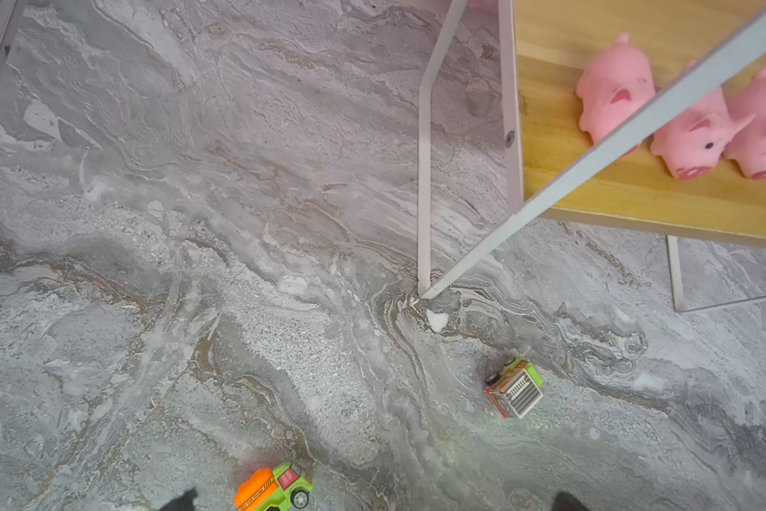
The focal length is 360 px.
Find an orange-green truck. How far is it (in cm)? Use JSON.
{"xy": [277, 489], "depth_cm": 25.6}
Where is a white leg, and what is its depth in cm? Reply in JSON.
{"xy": [421, 200], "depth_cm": 34.6}
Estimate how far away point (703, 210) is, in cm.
19.6
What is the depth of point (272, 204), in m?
0.32
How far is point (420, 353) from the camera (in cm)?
31.9
